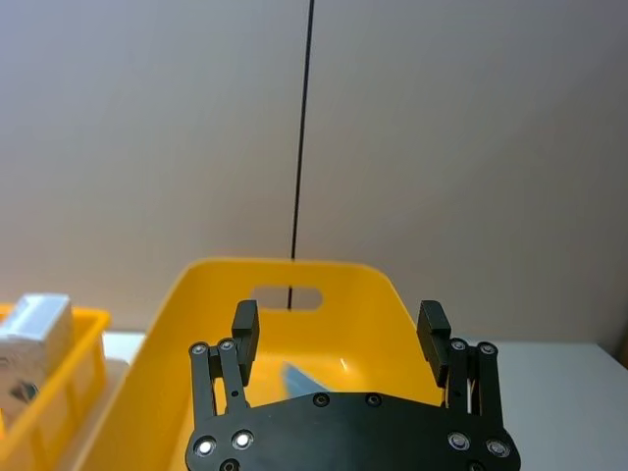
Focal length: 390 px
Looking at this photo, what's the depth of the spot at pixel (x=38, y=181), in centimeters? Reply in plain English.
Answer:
The depth of the spot at pixel (x=38, y=181) is 38.5 cm.
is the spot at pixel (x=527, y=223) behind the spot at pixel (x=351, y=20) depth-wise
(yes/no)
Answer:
yes
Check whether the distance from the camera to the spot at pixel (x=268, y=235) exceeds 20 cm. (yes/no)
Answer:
yes
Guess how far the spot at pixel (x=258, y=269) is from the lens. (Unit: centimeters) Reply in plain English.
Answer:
Along the camera's viewing axis, the spot at pixel (x=258, y=269) is 40.1 cm out.
